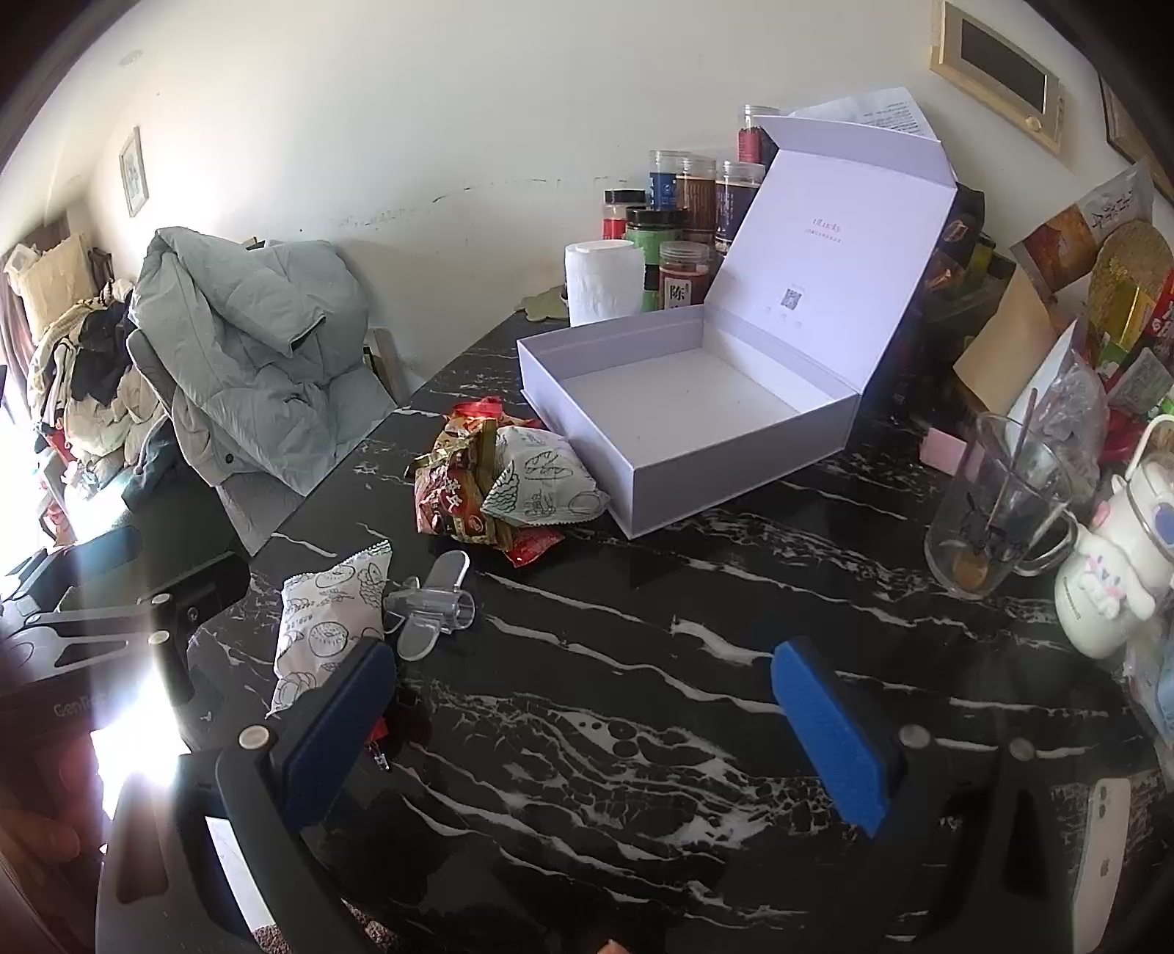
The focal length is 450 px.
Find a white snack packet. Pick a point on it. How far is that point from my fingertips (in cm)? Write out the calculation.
Where the fingertips would meet: at (586, 632), depth: about 12.9 cm
White snack packet: at (544, 485), depth: about 28.3 cm
Ahead = object depth - fingertip depth = 28.3 - 12.9 = 15.4 cm
Right of the fingertips: about -2.5 cm
Down from the fingertips: about -5.1 cm
Total distance = sqrt(ahead^2 + right^2 + down^2) = sqrt(15.4^2 + (-2.5)^2 + (-5.1)^2) = 16.4 cm
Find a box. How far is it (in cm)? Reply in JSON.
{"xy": [682, 409], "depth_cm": 40.3}
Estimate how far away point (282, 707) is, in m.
0.195
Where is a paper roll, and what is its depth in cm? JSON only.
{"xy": [605, 273], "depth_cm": 41.2}
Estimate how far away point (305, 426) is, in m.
0.714
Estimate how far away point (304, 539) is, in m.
0.320
